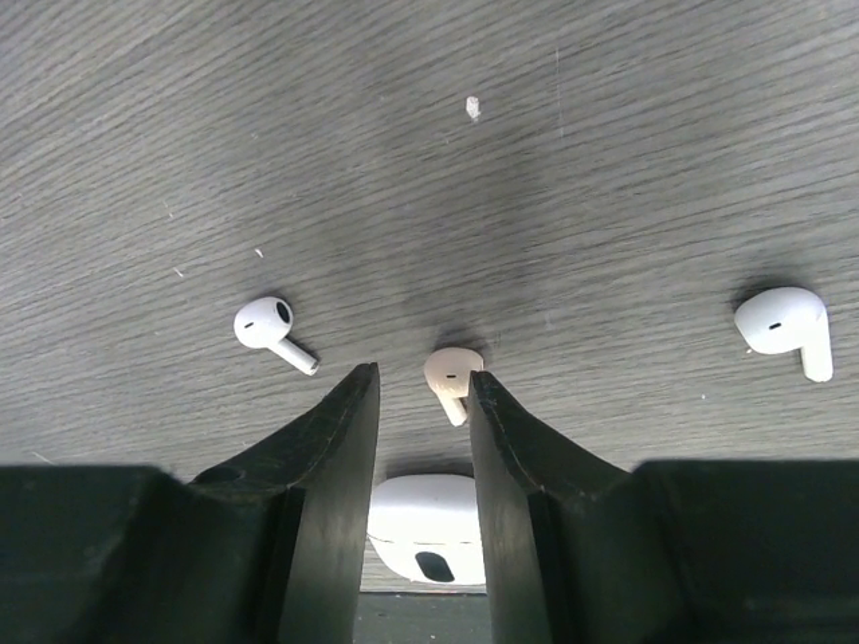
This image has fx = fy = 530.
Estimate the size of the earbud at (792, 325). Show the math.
Actual size ≈ 2.4 cm
Opposite edges: (745, 302), (830, 345)
Apparent size = √((830 - 745)² + (345 - 302)²) = 95 px
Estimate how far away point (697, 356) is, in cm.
14.3
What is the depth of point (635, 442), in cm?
16.4
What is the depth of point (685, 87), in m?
0.111
